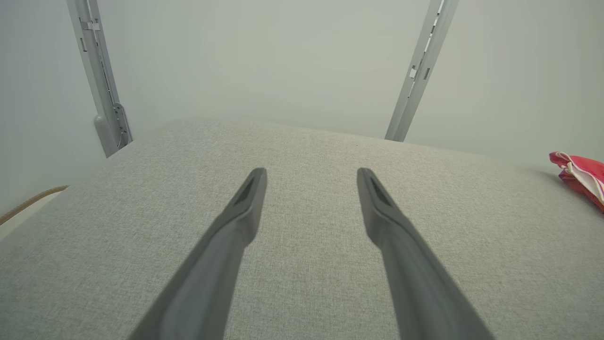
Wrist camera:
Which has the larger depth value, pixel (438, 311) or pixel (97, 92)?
Pixel (97, 92).
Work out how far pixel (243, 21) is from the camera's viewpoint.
26.1 inches.
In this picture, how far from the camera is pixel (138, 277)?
7.9 inches.
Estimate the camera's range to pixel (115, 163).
13.3 inches.
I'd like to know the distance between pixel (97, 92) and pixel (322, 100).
27.9 inches.
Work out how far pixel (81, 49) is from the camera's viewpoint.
23.4 inches.
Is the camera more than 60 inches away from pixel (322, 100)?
No.
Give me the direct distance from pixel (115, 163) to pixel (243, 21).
21.1 inches.
